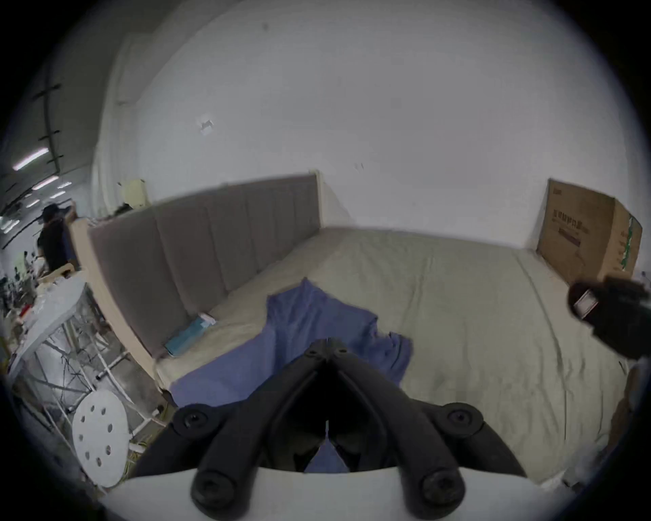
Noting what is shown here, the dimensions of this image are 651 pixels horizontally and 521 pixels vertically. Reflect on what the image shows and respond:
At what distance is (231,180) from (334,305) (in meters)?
1.461

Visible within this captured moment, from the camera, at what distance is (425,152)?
853mm

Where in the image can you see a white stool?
(99, 434)

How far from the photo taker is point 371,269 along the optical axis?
0.672 meters

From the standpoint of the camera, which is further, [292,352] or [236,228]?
[236,228]

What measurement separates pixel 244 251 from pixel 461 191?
1.124m

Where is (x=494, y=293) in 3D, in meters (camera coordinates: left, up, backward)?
(-0.550, -0.104, -0.464)

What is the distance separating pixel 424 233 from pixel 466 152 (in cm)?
53.4

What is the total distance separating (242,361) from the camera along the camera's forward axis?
347mm

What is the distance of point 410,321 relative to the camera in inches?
16.81

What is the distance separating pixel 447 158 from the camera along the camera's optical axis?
81.6 cm

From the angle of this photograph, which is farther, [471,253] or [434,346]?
[471,253]

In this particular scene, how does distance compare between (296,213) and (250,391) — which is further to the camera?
(296,213)

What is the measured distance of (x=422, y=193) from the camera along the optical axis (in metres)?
0.960

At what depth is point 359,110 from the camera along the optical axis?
87.5 cm

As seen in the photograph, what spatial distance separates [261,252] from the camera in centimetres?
71.2

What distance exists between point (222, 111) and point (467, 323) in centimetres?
202.5

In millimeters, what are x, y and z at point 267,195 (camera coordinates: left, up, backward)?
(226, 253, -695)
